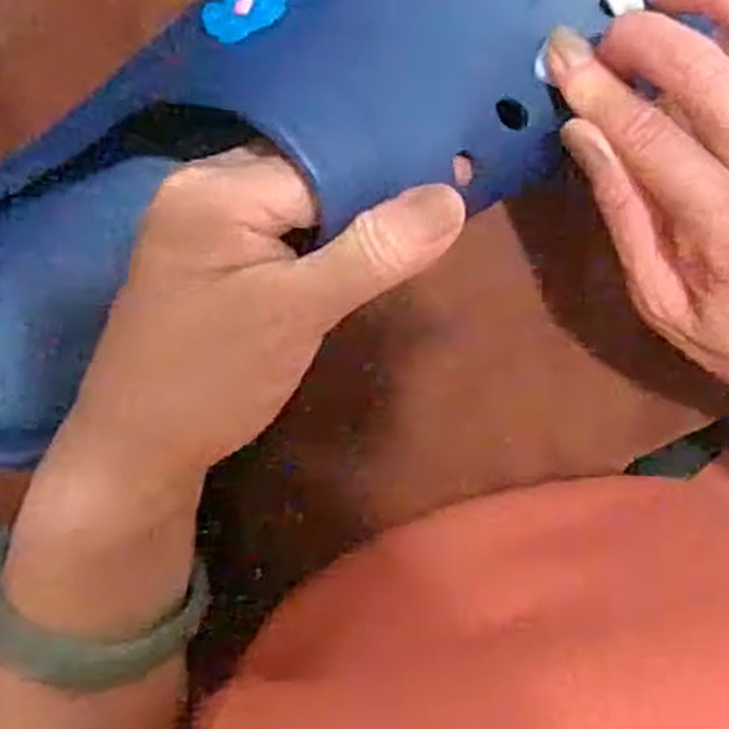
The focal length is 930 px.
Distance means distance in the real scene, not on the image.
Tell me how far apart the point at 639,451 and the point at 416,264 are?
0.15 m

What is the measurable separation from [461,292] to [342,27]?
118mm

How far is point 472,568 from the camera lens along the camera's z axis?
12.10 inches

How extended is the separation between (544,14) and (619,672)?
190 mm

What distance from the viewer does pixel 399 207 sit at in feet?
0.78

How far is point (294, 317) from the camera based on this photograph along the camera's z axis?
24.7 centimetres

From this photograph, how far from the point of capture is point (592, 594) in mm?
282

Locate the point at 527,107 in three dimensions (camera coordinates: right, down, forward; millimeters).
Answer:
(49, -78, 272)

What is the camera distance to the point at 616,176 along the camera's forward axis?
0.841ft

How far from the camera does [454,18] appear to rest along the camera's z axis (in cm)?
26.7

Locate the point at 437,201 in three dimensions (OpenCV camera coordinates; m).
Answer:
(0.019, -0.042, 0.236)

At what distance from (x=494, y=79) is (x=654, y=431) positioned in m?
0.16

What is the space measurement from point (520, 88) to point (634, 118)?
4.0 centimetres

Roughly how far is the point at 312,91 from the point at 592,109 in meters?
0.08

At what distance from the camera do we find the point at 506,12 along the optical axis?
0.880ft

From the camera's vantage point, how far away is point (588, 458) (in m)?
0.35

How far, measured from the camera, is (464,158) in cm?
26.8

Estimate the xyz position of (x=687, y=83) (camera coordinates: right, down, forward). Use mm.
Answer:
(85, -74, 229)
